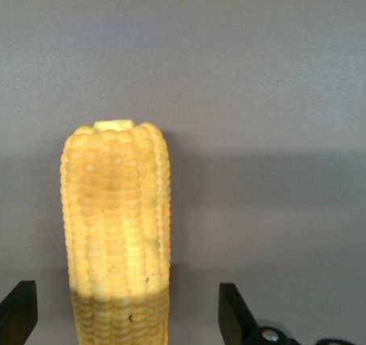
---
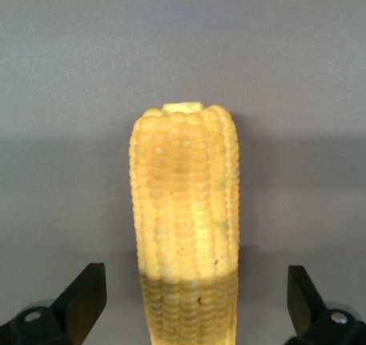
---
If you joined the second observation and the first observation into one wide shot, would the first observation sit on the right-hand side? yes
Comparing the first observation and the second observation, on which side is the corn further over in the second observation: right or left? right
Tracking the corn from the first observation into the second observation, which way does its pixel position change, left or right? right
